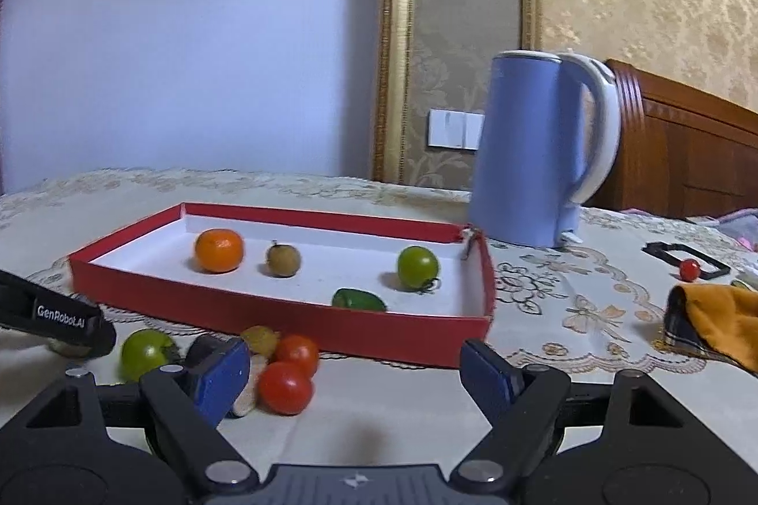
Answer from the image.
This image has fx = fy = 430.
Prompt: To line the blue kettle up vertically with the green tomato at (419, 267) in the picture, must the blue kettle slide to the left?
Response: yes

Prompt: Which way do you tap the green tomato at (419, 267), left or right in this view, to open the gap between it and the blue kettle?
Response: left

Prompt: If you faced the camera, which of your ears, left or right, would be nearer to the red tray at (137, 251)?
Response: right

Prompt: If a gradient fades the image to black at its top edge, which of the blue kettle or the green tomato at (419, 267) would be dimmed more?
Response: the blue kettle

